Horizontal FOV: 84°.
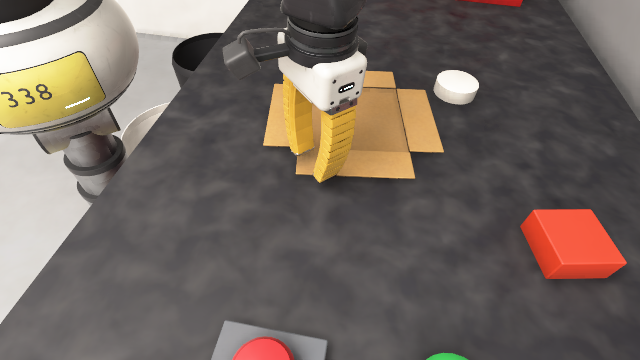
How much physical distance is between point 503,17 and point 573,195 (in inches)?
21.48

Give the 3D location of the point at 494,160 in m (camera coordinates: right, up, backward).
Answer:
(0.250, 0.028, -0.507)

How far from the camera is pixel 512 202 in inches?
17.96

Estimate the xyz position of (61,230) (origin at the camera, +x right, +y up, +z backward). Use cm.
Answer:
(-108.0, -21.1, -147.5)

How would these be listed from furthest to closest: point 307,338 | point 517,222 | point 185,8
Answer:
point 185,8
point 517,222
point 307,338

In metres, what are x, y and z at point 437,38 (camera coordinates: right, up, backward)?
(0.248, 0.299, -0.746)

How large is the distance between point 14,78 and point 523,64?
2.772 ft

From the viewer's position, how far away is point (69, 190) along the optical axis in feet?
5.300

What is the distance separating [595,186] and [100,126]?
86.2 centimetres

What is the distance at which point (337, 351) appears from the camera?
330 millimetres

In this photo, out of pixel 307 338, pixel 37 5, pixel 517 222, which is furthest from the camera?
pixel 37 5

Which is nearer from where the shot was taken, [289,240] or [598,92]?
[289,240]

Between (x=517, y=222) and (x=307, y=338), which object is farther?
(x=517, y=222)

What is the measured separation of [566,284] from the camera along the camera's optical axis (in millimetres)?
383

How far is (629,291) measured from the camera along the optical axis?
1.246 ft

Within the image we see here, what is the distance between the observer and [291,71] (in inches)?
13.86

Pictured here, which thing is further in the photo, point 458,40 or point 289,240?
point 458,40

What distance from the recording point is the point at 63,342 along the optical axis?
0.326 metres

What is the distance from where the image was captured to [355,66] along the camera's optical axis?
31.9 cm

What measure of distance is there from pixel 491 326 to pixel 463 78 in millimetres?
410

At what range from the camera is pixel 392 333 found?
0.342 m

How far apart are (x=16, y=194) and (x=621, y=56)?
7.116 ft

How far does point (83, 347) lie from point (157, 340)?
0.065 m
